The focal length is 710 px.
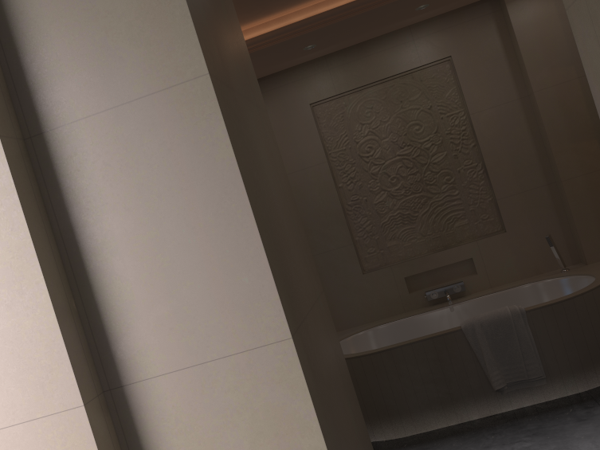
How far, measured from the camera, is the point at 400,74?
518 cm

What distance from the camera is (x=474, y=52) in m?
5.10

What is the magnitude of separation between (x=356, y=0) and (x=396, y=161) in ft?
4.50

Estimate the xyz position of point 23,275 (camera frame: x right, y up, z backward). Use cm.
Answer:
(-62, -11, -157)

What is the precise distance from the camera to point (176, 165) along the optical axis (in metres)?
1.63

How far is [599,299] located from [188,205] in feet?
10.7

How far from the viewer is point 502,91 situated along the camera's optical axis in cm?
508

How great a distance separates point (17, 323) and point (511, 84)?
4.28 meters

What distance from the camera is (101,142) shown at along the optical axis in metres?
1.65

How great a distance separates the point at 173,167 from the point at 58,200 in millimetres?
295

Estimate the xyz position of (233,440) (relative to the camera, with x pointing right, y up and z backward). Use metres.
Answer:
(-0.16, -0.50, -1.64)

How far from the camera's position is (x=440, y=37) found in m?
5.12

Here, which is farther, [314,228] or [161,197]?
[314,228]

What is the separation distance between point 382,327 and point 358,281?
1.29 ft

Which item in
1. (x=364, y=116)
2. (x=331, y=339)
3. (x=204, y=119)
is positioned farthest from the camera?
(x=364, y=116)

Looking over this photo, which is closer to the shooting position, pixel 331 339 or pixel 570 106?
pixel 331 339

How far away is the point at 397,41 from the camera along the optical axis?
5.16 metres

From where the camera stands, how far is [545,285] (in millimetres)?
4899

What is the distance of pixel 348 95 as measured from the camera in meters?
5.24

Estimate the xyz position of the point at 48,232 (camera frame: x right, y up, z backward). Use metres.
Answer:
(-0.59, -0.02, -1.65)

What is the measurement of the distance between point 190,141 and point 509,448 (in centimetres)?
271

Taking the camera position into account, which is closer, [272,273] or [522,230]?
[272,273]

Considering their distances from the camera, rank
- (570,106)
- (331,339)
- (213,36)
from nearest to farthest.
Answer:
(213,36) → (331,339) → (570,106)
